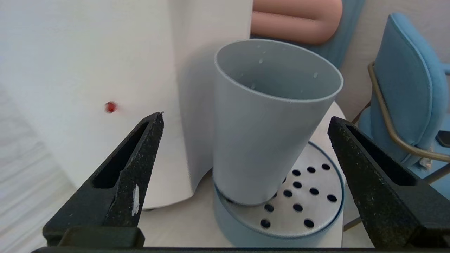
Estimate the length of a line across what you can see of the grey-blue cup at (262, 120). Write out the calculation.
True size ≈ 7.1 cm
Endpoints: (214, 90), (304, 146)
Apparent size = √((304 − 214)² + (146 − 90)²) = 106 px
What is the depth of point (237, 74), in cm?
17.5
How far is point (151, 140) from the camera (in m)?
0.113
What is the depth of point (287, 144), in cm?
14.6
